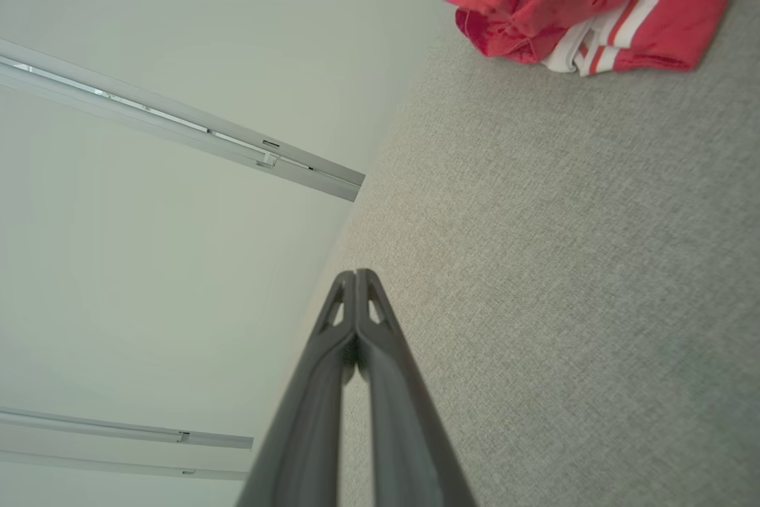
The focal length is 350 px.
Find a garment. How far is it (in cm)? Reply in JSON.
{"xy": [652, 34], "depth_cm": 13.9}
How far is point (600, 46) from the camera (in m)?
0.164
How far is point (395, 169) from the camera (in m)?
0.370
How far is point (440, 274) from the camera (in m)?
0.243
